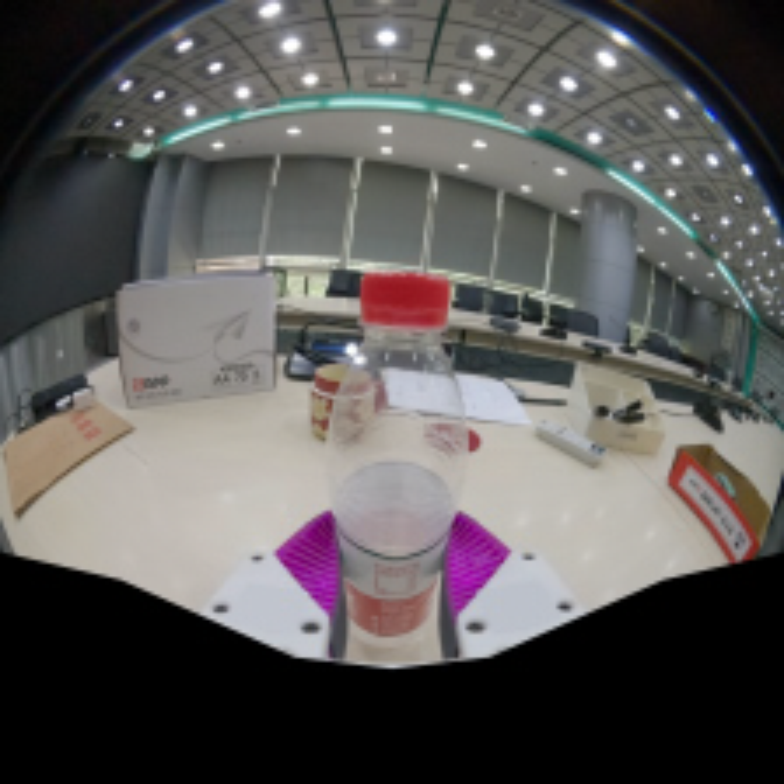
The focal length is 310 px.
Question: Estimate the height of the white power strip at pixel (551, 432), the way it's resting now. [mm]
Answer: 25 mm

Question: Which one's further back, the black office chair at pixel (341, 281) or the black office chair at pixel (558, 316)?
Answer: The black office chair at pixel (558, 316)

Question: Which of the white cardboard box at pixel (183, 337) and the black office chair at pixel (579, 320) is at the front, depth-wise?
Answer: The white cardboard box

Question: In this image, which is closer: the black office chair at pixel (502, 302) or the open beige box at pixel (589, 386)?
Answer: The open beige box

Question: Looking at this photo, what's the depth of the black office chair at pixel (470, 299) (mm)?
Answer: 4833 mm

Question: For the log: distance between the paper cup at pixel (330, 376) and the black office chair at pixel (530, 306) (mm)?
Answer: 5875 mm

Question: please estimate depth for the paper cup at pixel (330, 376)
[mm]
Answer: 407 mm

